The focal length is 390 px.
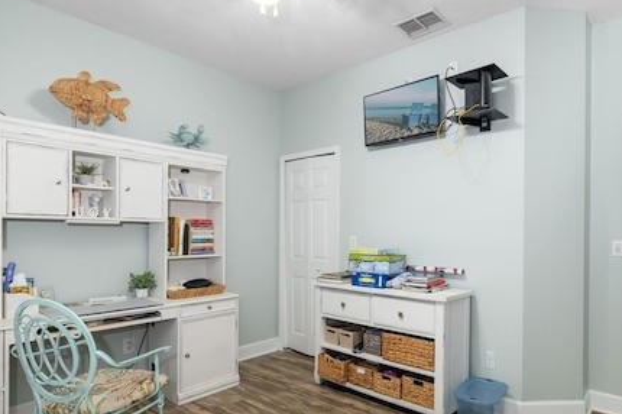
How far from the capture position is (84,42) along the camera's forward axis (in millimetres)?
3327

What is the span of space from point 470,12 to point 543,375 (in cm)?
262

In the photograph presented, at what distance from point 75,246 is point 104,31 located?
168 centimetres

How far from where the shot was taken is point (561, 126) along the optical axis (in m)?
2.56

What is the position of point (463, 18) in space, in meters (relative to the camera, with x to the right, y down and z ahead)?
(1.14, -1.37, 2.86)

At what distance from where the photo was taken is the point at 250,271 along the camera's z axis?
419cm

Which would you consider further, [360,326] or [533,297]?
[360,326]

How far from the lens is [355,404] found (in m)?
2.83

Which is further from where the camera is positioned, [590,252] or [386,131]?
[386,131]

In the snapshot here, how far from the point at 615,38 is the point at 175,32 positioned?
130 inches

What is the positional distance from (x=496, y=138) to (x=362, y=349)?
75.3 inches

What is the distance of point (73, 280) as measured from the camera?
312cm

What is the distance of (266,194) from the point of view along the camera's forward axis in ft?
14.4

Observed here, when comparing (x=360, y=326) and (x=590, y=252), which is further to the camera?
(x=360, y=326)

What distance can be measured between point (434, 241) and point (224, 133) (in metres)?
2.31

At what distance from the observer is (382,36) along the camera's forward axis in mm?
3226

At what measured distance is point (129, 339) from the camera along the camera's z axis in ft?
10.9

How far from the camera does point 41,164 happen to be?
2.76 metres

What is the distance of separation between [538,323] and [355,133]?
2287 mm

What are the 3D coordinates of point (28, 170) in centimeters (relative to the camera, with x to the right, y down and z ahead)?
(-171, -21, 272)

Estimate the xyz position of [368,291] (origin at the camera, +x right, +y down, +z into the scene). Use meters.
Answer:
(0.45, 0.65, 2.89)
